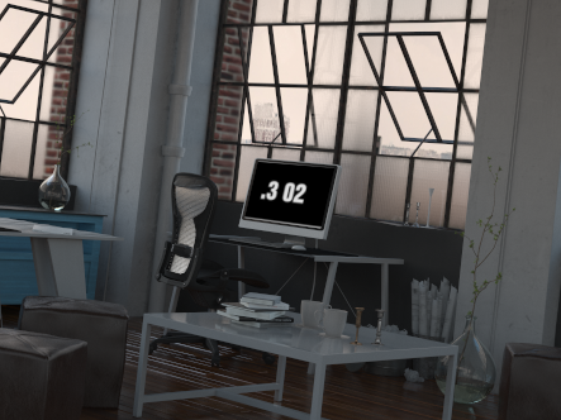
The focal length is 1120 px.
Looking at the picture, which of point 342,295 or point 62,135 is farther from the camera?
point 62,135

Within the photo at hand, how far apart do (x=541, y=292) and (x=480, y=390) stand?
79cm

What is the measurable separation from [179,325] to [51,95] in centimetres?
420

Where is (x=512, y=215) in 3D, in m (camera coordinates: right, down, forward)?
(1.35, 0.03, 6.63)

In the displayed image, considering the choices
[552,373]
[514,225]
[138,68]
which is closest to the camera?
[552,373]

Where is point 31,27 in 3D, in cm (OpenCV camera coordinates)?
(-181, -132, 800)

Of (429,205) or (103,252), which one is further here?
(103,252)

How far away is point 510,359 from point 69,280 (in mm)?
2242

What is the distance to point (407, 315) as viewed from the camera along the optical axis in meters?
7.23

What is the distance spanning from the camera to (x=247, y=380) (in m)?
6.10

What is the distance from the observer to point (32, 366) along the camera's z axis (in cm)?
386

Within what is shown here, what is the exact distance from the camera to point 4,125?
815cm

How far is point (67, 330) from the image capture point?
16.0ft

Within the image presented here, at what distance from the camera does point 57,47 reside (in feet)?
27.8

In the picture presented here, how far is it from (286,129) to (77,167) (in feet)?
5.42

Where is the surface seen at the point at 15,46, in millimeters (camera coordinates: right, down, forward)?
(-1937, -1200, 8083)

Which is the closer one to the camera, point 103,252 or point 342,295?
point 342,295

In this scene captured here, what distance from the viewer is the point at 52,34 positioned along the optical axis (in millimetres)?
8181

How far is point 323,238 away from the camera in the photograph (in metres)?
6.97

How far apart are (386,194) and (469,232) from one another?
91 centimetres

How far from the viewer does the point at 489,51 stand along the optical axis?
678cm

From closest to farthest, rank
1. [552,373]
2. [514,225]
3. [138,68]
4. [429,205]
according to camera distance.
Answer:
1. [552,373]
2. [514,225]
3. [429,205]
4. [138,68]

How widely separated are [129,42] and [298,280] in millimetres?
2190
